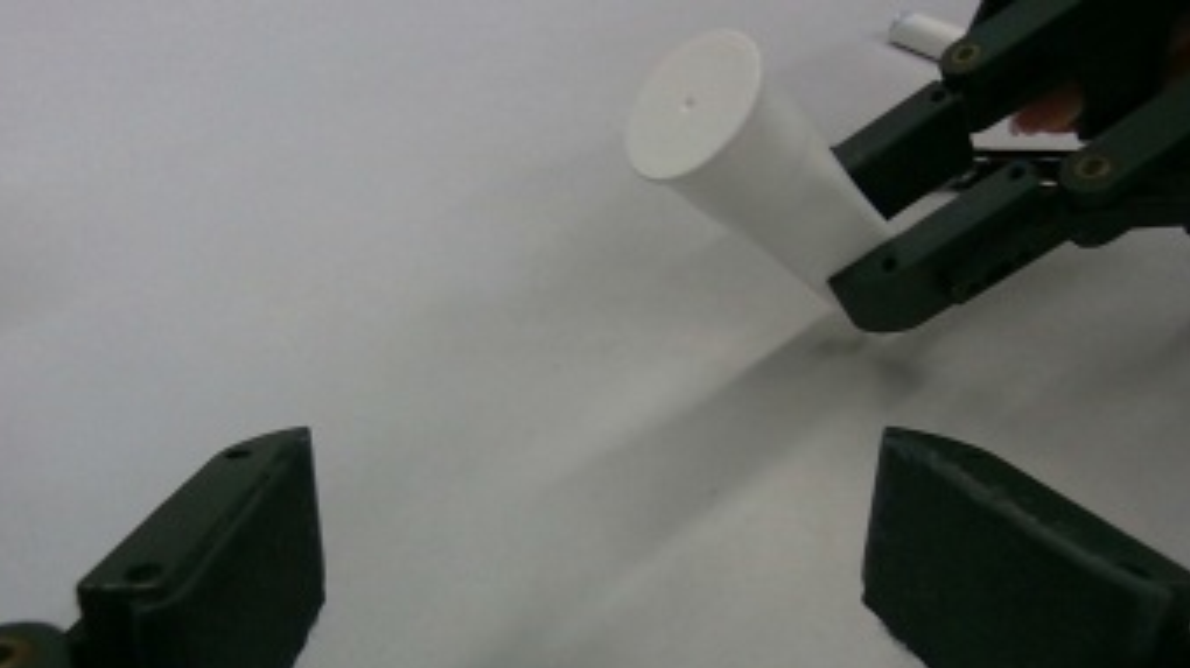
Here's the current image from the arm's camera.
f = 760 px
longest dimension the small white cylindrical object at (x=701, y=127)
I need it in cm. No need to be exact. 6 centimetres
